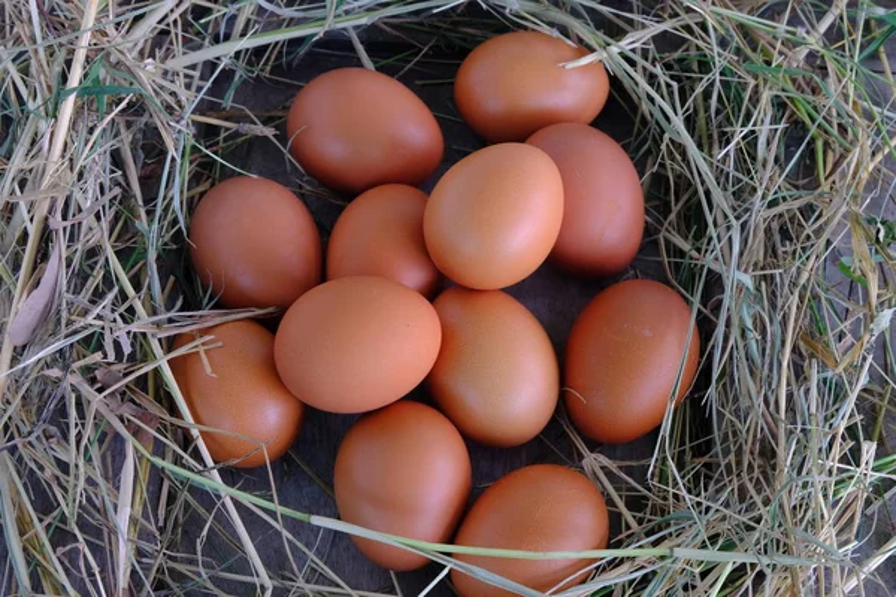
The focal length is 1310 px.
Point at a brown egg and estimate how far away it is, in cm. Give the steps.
Location: (402, 479)
Edges: (393, 569), (411, 402)
Size in the image = sqrt((411 - 393)^2 + (569 - 402)^2) = 168 px
Real size: about 5.5 cm
Depth = focal length * real size / size in the image = 1310 * 5.5 / 168 = 42.9 cm
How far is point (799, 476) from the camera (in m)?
0.42
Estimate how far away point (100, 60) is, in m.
0.43
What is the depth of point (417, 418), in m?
0.44
